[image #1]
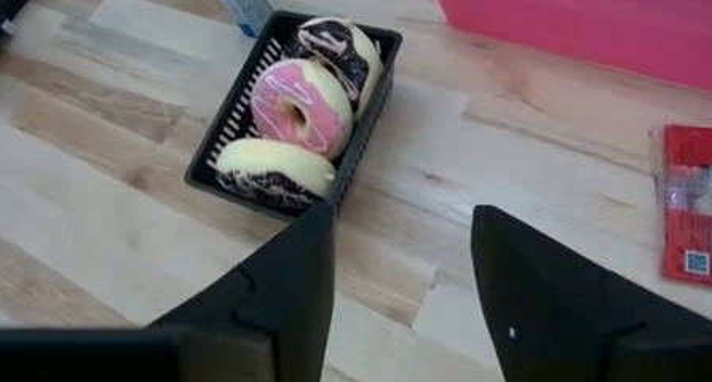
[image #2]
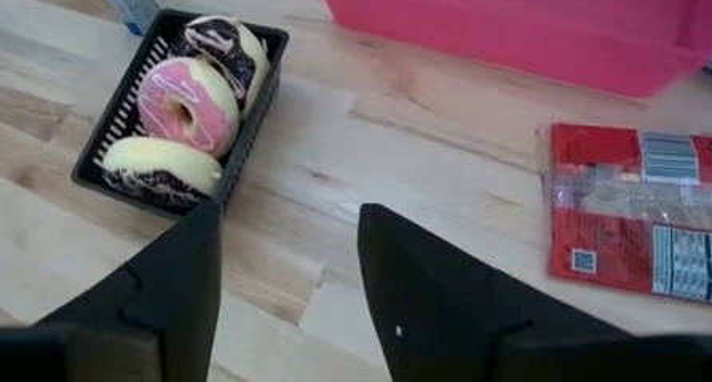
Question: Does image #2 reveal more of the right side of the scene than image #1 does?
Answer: yes

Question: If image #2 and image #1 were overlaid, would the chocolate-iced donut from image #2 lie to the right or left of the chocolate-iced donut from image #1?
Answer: left

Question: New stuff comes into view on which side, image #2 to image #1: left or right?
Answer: left

